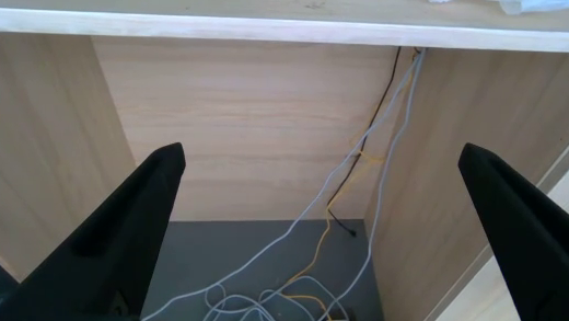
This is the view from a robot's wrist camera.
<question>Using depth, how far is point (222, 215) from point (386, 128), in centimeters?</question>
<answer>About 64.0 cm, straight-line.</answer>
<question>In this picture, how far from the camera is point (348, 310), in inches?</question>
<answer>The camera is 43.0 in from point (348, 310).</answer>
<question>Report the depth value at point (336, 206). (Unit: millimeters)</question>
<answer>Around 1248 mm.</answer>
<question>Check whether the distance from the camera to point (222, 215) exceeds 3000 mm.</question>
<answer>No</answer>
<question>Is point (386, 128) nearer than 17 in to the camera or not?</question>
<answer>No</answer>
